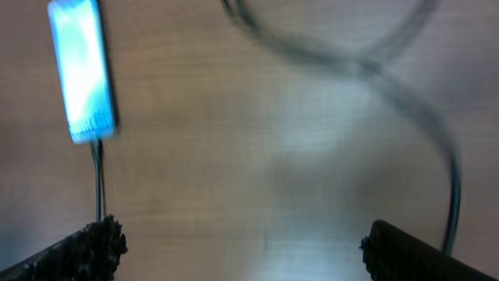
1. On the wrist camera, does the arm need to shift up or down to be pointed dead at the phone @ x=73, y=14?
up
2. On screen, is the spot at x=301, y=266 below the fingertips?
yes
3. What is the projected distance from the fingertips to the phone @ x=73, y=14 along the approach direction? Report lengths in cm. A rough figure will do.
27
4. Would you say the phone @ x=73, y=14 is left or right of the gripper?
left
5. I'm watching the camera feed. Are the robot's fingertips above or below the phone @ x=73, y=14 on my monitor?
below
